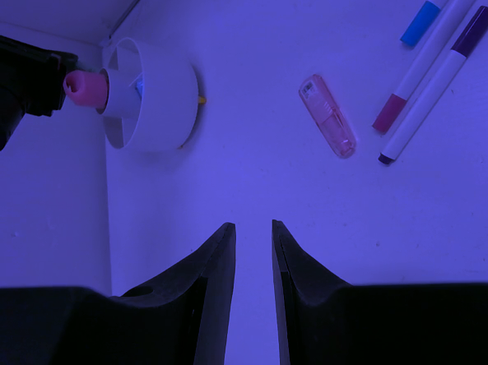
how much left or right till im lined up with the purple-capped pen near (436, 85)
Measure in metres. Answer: right 0.130 meters
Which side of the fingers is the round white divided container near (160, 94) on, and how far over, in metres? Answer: left 0.125 meters
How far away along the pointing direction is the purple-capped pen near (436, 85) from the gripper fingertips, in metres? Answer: around 0.124 meters
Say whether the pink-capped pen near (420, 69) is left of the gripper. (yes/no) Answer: no
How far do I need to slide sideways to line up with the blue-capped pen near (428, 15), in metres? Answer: right 0.126 meters
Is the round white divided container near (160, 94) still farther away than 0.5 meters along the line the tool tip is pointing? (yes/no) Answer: no
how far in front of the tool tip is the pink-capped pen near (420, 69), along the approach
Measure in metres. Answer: around 0.140 meters
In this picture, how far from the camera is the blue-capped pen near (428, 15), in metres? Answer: around 0.236 meters
